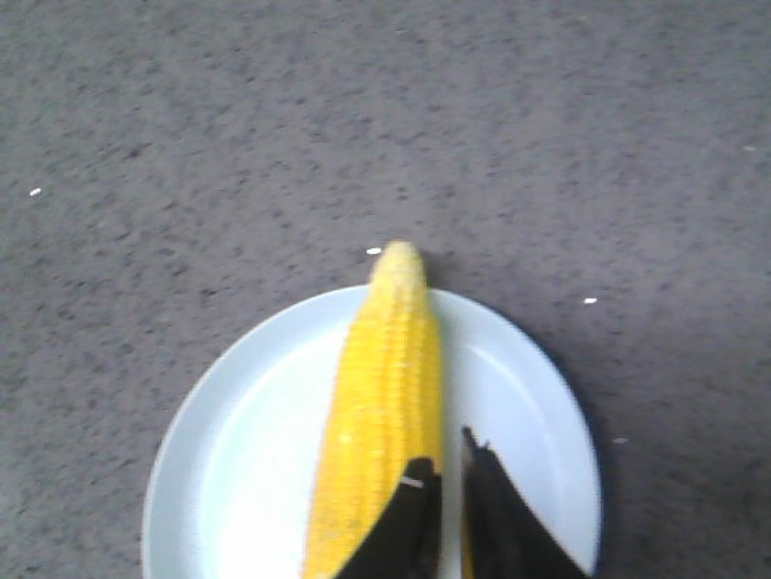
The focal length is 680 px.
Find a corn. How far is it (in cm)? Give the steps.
Location: (385, 419)
Endpoints: (327, 419), (441, 442)
Size in the image = √((441 − 327)² + (442 − 419)²) = 116 px
Real size ≈ 4.4 cm
Depth = focal length × real size ÷ size in the image = 680 × 4.4 ÷ 116 = 25.8 cm
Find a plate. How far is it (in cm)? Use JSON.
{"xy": [230, 484], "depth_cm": 29.9}
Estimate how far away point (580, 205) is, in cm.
31.5
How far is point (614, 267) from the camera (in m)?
0.305
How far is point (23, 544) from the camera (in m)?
0.308
